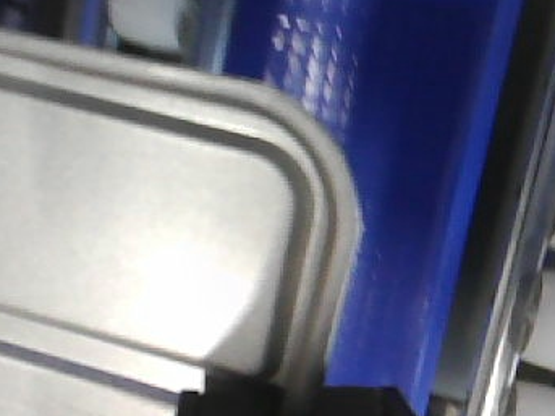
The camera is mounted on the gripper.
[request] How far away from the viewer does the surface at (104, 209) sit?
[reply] About 13.0cm from the camera.
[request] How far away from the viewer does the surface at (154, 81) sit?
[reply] About 12.5cm from the camera.
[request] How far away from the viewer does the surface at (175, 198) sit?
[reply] About 12.8cm from the camera.
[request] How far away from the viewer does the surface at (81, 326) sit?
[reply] About 13.4cm from the camera.
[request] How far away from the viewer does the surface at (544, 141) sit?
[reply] About 25.3cm from the camera.
